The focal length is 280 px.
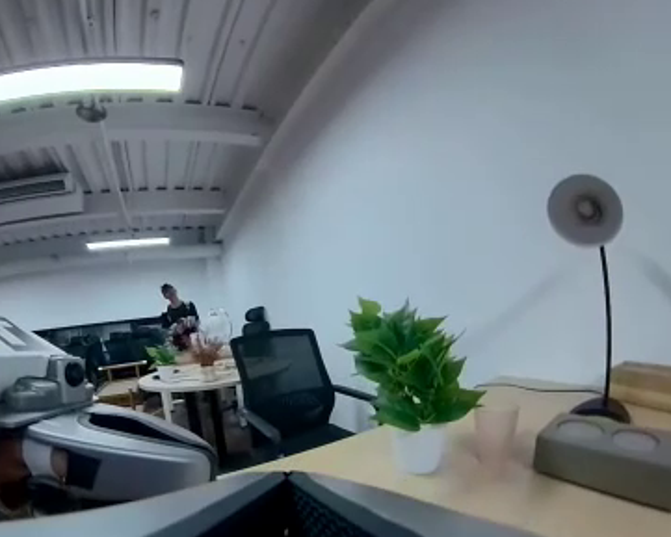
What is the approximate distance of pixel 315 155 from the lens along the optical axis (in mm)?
1949

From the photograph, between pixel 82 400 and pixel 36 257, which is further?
pixel 36 257

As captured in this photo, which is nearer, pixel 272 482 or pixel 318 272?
pixel 272 482

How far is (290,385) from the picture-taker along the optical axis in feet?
3.996

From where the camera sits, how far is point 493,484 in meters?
0.323

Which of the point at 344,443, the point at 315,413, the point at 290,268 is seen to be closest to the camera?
the point at 344,443

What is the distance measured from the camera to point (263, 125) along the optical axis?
245.2 cm

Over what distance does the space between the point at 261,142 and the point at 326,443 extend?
245.6 centimetres

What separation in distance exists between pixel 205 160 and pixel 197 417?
2.772 m

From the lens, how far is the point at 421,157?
122.8 cm

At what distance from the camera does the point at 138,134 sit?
191.2 cm

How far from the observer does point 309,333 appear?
1447mm

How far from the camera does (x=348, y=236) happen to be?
167.0cm

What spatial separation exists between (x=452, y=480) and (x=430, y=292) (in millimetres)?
895

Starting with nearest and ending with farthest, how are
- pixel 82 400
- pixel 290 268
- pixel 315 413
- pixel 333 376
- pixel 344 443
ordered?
pixel 82 400 < pixel 344 443 < pixel 315 413 < pixel 333 376 < pixel 290 268

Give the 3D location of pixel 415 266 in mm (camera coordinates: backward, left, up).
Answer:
(-1263, -353, 14)

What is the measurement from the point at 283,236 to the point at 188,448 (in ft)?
7.769

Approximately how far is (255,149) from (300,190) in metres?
0.899

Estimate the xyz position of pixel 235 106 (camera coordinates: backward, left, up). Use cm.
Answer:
(-232.2, 82.1, 145.5)

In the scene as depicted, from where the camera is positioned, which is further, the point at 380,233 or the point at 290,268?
the point at 290,268

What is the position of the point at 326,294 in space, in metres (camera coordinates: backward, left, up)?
(-1.873, 0.060, -0.170)

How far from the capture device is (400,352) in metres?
0.432

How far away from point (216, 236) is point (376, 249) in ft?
11.946
